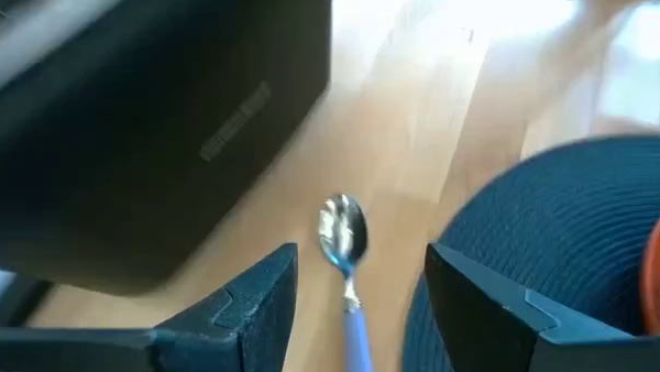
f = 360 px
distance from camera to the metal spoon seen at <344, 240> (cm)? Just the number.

25.4

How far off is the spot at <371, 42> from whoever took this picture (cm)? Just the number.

34.8

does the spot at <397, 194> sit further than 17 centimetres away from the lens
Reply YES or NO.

YES.

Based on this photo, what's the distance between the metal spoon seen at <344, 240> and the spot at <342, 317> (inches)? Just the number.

2.1

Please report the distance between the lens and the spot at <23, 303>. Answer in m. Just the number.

0.241

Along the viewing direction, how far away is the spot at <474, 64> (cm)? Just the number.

32.5

